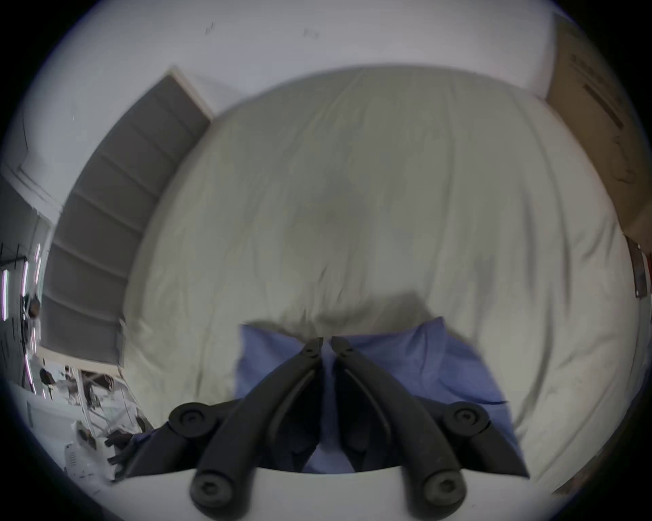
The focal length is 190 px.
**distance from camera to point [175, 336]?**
around 29cm

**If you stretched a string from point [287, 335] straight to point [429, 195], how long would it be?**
around 26cm

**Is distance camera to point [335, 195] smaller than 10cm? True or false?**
false

